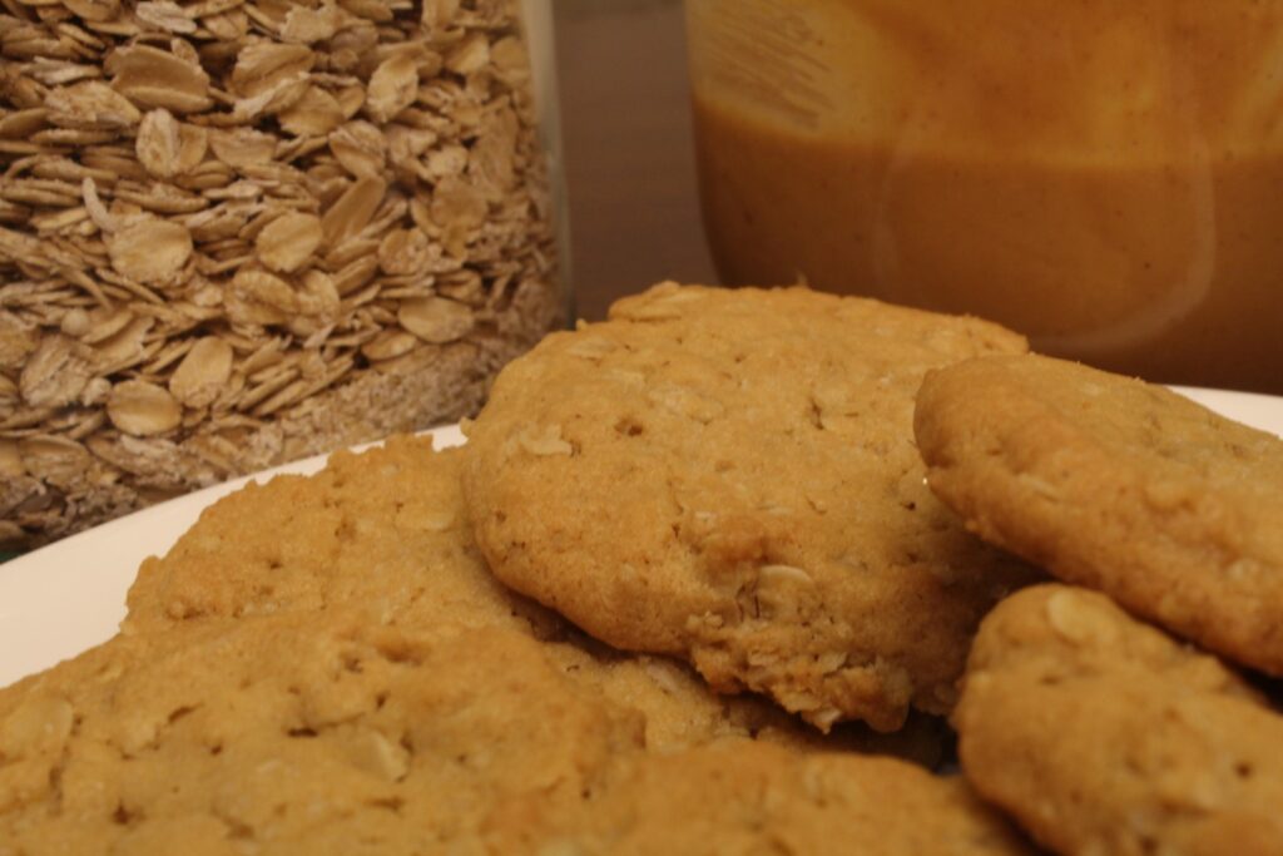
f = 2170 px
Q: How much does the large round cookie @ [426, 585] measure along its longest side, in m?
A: The span of the large round cookie @ [426, 585] along its longest direction is 0.072 m.
